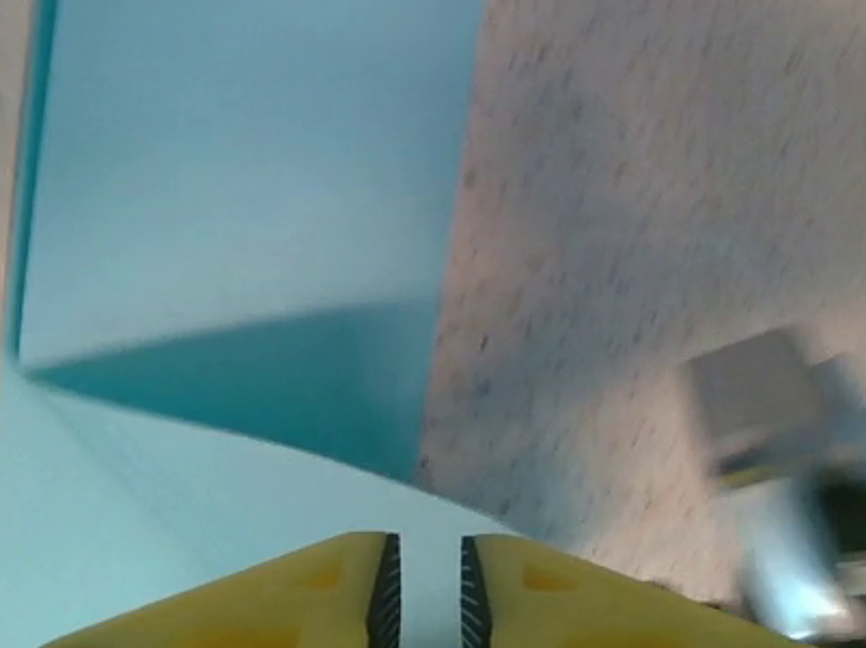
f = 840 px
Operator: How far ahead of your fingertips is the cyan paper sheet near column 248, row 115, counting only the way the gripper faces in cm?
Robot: Around 8.5 cm
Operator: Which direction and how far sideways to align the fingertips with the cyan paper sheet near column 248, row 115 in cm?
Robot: 3.5 cm left
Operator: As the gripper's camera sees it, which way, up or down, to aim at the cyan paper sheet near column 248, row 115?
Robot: Up
